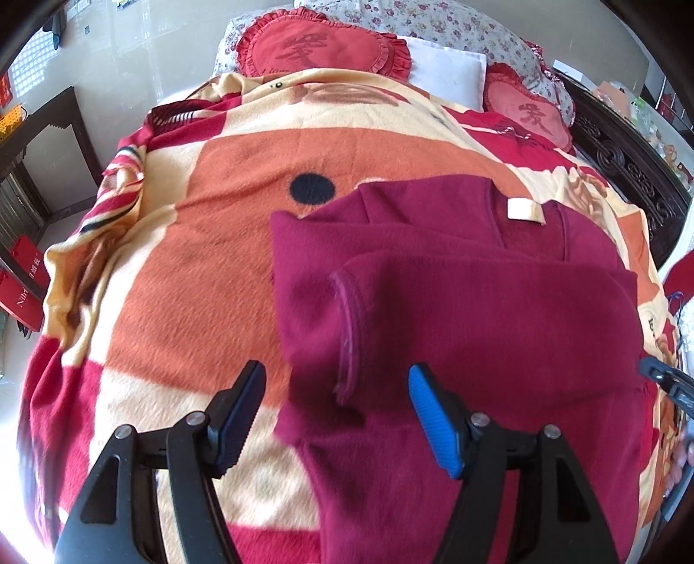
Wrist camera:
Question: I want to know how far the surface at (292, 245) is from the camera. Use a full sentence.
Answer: The camera is separated from the surface at (292, 245) by 15.7 cm.

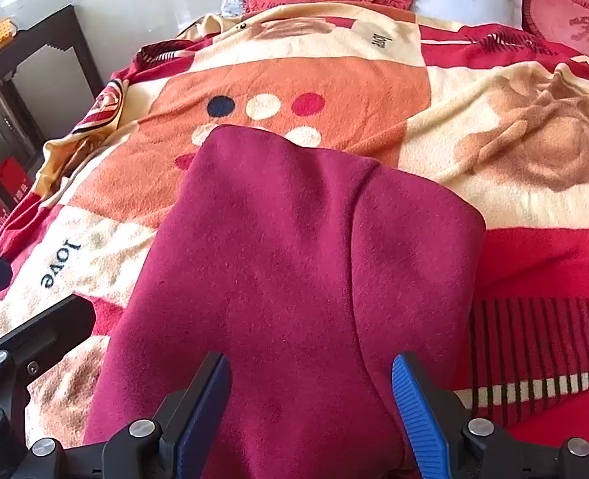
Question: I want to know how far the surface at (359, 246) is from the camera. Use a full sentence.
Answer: The camera is separated from the surface at (359, 246) by 17.5 cm.

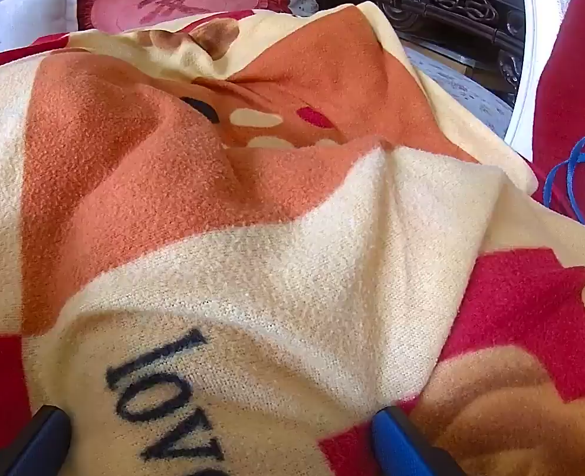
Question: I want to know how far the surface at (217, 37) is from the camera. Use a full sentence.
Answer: The camera is separated from the surface at (217, 37) by 32.7 cm.

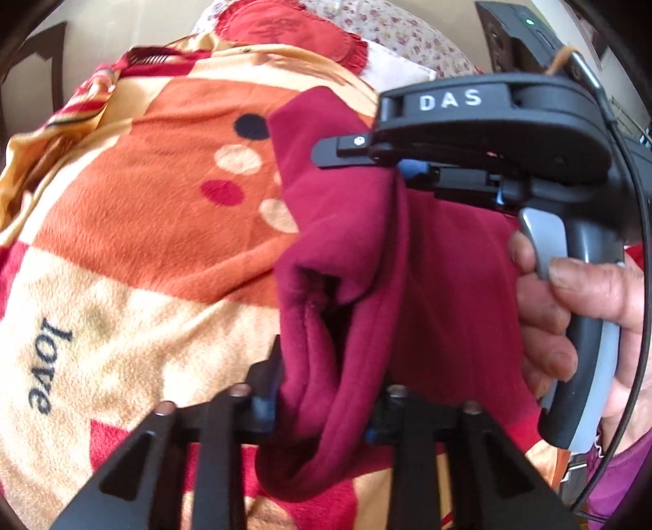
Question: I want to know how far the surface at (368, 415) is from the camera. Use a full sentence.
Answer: The camera is separated from the surface at (368, 415) by 7.1 cm.

